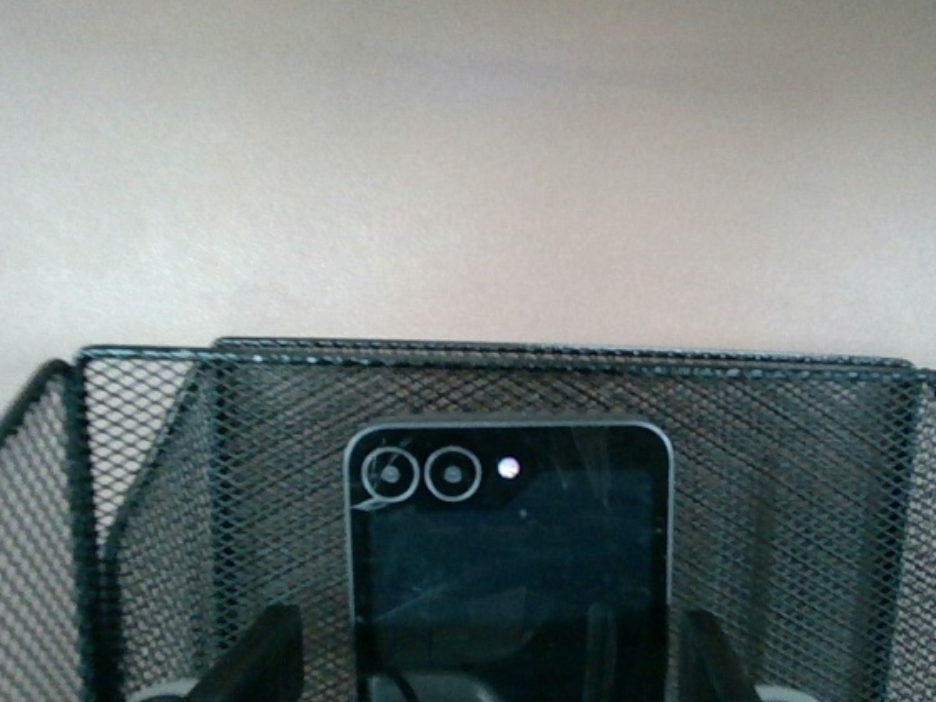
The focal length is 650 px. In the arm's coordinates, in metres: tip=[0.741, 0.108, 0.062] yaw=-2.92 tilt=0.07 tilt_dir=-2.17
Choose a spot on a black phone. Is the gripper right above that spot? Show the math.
Black phone: pixel (510, 539)
Where the gripper would land: (496, 625)
Error right in the picture ≈ 0.003 m
Error up in the picture ≈ 0.028 m
Picture right, in the arm's axes = (cos(yaw), sin(yaw)) = (cos(-2.92), sin(-2.92)) = (-0.976, -0.220)
Picture up, in the arm's axes = (-sin(yaw), cos(yaw)) = (0.220, -0.976)
Move = error right · picture right + error up · picture up = 0.003 · (-0.976, -0.220) + 0.028 · (0.220, -0.976) = (0.003, -0.028) m
New position = tip + move = (0.741, 0.108) + (0.003, -0.028) = (0.744, 0.080) m
Distance to move = √(0.003² + (-0.028)²) = 0.028 m
Lined up (within 0.02 m)? 0.028 ≥ 0.02, so no
